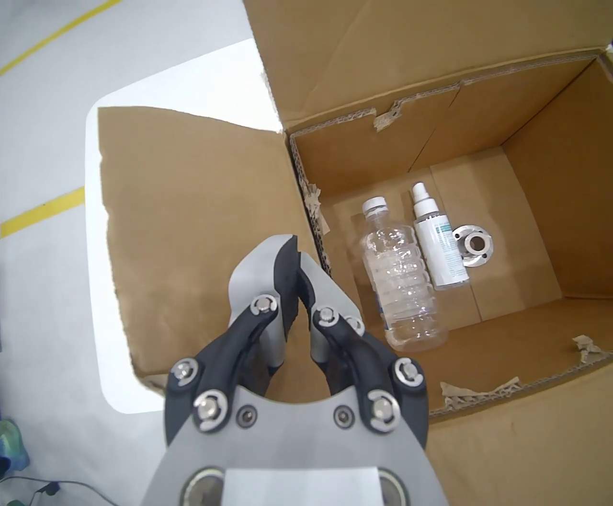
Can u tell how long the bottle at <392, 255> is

0.183m.

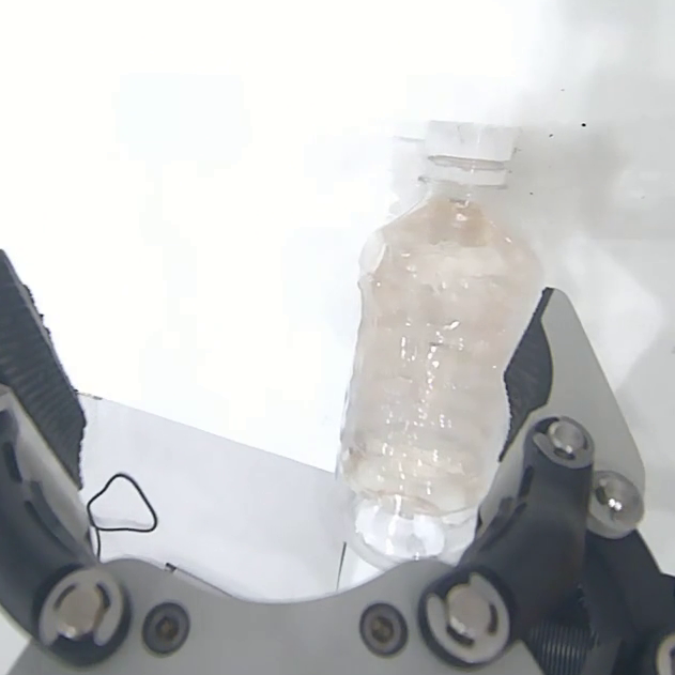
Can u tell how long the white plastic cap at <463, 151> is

0.029m.

